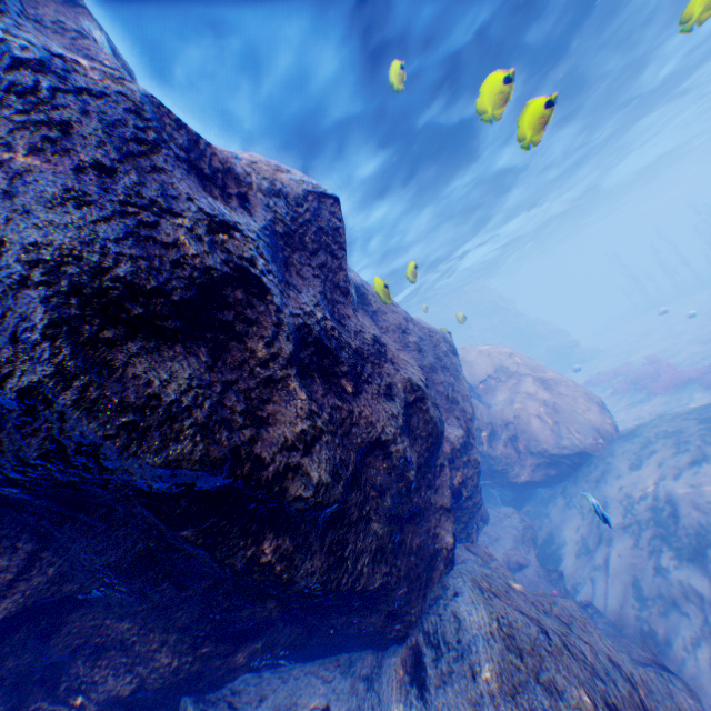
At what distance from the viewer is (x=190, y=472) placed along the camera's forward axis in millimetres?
2090

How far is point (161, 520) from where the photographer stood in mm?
2326

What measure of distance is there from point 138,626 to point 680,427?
11329 millimetres

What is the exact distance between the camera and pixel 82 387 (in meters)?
1.73

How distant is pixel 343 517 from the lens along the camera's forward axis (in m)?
3.11

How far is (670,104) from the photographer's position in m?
21.3

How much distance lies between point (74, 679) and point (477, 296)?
4129 centimetres

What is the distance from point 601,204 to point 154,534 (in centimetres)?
4945

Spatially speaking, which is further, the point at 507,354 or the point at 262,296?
the point at 507,354

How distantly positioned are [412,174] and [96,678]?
48.1ft

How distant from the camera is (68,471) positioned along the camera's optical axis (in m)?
1.92

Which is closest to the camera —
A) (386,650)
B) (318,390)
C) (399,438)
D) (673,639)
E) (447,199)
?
(318,390)

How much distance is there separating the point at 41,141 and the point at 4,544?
283 centimetres

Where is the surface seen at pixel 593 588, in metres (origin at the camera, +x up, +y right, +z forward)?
(-4.85, 4.96, 7.41)

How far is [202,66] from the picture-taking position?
6.35 meters

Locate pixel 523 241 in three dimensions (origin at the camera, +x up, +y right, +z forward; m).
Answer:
(11.16, 16.50, 34.84)

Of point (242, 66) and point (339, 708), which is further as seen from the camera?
point (242, 66)

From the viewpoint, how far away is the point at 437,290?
3422 cm

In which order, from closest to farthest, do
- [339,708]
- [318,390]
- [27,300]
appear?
[27,300] → [318,390] → [339,708]

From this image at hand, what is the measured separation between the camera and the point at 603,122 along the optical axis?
18.4 metres

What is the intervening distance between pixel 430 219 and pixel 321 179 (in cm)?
870

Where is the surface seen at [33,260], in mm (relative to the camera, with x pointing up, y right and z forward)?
(466, -1578, 1744)

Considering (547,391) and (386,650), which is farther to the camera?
(547,391)
